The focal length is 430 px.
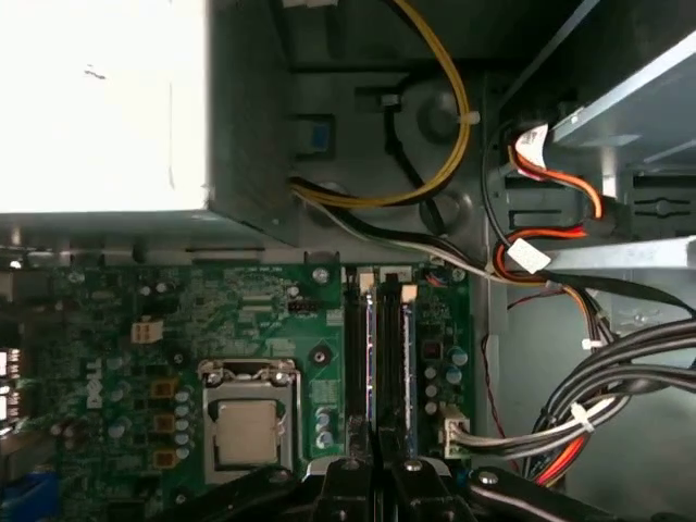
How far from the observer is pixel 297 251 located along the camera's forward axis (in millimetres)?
238

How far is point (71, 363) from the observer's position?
0.23 meters

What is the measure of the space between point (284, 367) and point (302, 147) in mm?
120

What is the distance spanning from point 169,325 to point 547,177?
0.640 feet

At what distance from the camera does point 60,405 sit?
22.9cm

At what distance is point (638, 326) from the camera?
0.18m

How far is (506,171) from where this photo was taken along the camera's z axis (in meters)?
0.23

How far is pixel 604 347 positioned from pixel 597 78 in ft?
0.34

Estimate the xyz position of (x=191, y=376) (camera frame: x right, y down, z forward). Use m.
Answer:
(-0.082, 0.058, 0.227)

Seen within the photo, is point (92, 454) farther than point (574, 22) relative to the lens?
Yes

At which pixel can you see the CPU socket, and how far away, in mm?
[248,427], 222 mm

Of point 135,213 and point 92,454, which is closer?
point 135,213

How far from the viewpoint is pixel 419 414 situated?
0.22 meters

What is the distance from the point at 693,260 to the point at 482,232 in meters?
0.14

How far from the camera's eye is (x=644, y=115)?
14.1 centimetres

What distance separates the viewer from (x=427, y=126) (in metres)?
0.24

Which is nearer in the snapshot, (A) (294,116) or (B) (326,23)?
(B) (326,23)

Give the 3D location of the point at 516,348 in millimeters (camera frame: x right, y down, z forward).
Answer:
(95, 46, 242)
